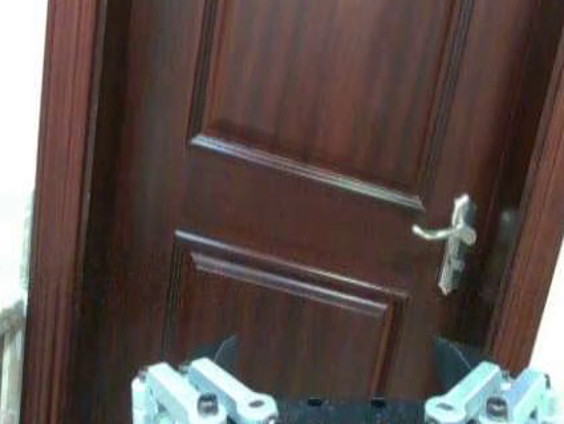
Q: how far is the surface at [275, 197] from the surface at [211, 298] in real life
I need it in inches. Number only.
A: 7.9
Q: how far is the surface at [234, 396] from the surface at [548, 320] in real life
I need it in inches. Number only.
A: 31.4
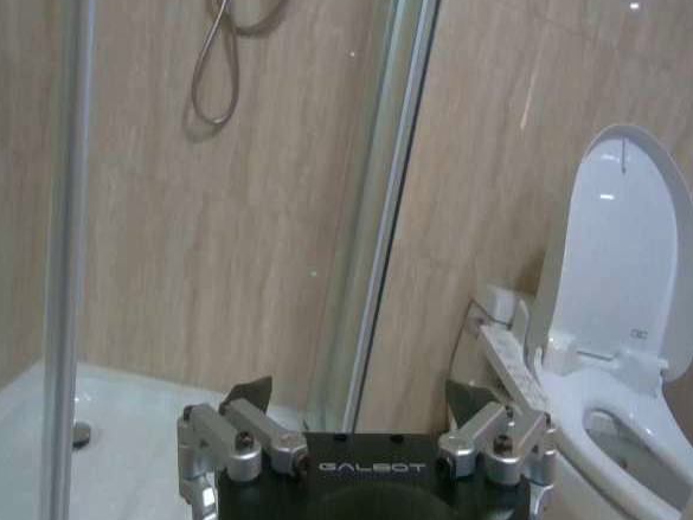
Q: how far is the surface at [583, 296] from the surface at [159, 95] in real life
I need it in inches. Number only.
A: 46.4
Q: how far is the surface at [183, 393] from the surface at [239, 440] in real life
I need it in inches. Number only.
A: 44.7
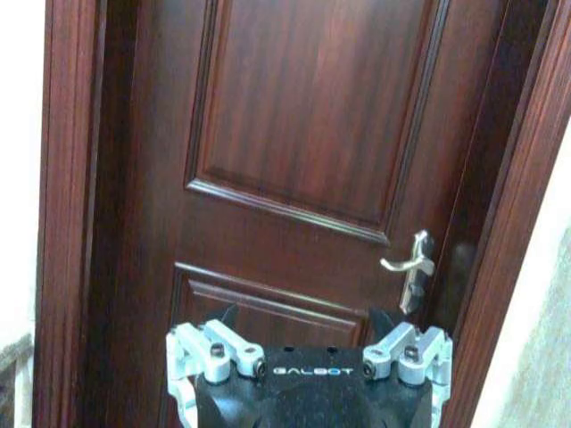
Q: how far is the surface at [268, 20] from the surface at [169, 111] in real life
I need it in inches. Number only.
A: 9.7
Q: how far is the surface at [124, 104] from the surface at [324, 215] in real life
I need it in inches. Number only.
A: 17.4
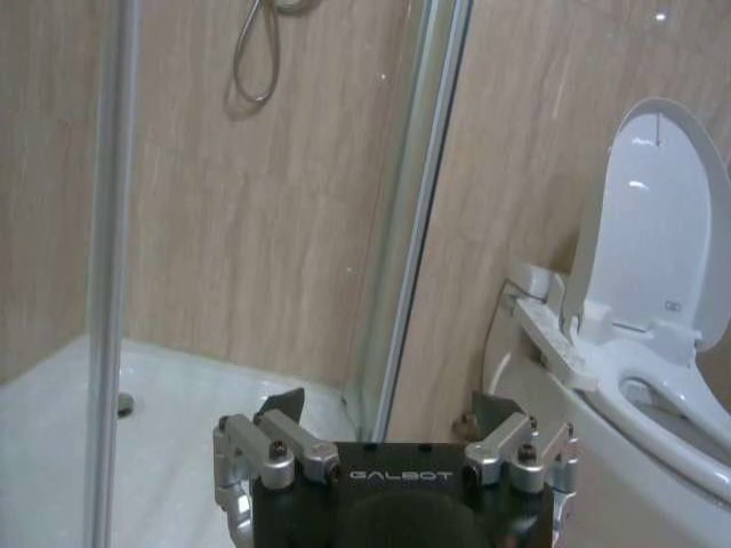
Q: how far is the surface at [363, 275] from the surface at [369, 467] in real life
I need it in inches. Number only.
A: 40.2
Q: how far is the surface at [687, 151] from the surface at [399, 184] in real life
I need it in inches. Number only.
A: 31.0
